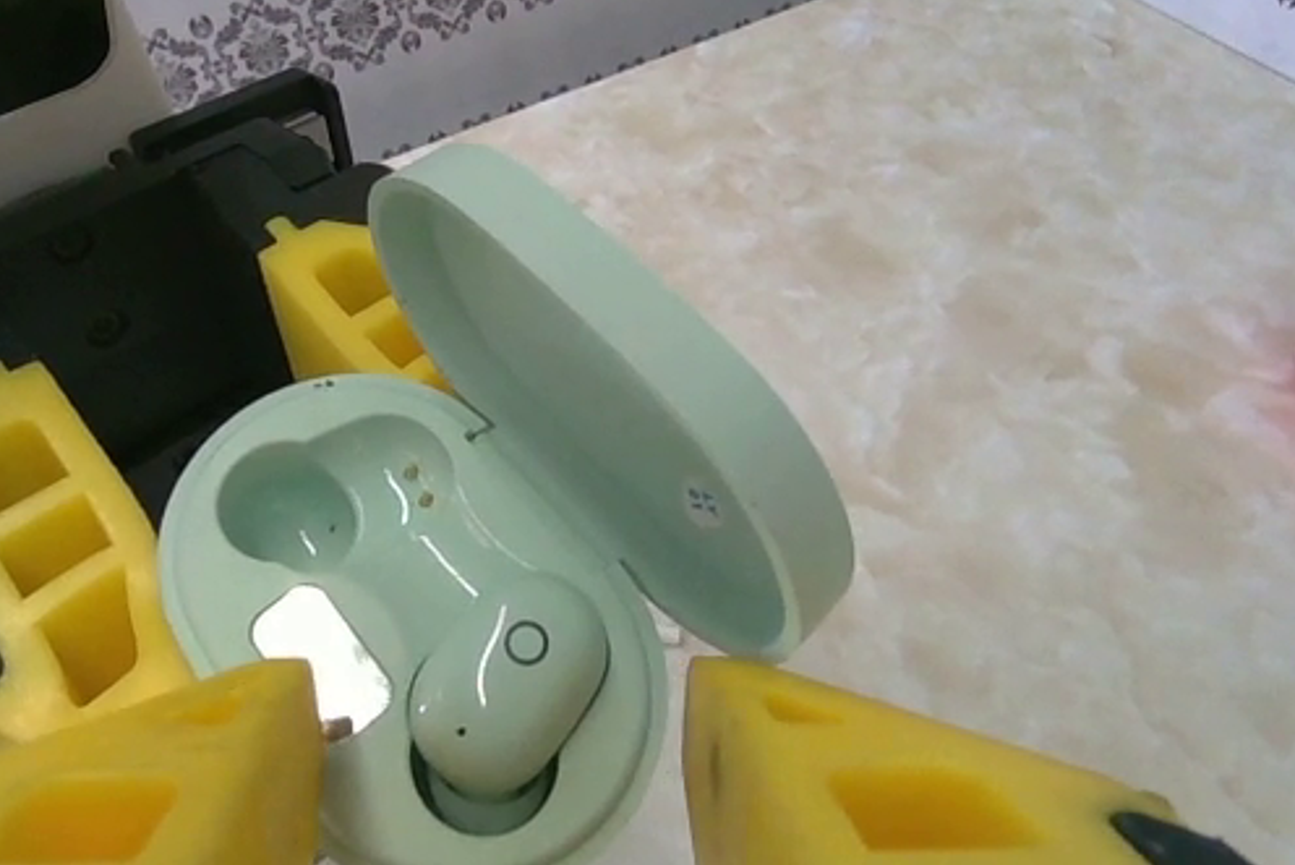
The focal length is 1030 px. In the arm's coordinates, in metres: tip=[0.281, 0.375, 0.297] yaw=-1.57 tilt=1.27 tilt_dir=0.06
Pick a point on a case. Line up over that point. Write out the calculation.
Case: pixel (275, 586)
Going straight down, the gripper lands at: (503, 710)
Offset right in the picture ≈ -0.022 m
Offset up in the picture ≈ 0.014 m
Picture right, in the arm's axes = (cos(yaw), sin(yaw)) = (cos(-1.57), sin(-1.57)) = (0.001, -1.000)
Picture up, in the arm's axes = (-sin(yaw), cos(yaw)) = (1.000, 0.001)
Move = offset right × picture right + offset up × picture up = -0.022 × (0.001, -1.000) + 0.014 × (1.000, 0.001) = (0.014, 0.022) m
New position = tip + move = (0.281, 0.375) + (0.014, 0.022) = (0.295, 0.397) m
Distance to move = √(0.014² + 0.022²) = 0.026 m
Lined up already (within 0.02 m)? 0.026 ≥ 0.02, so no
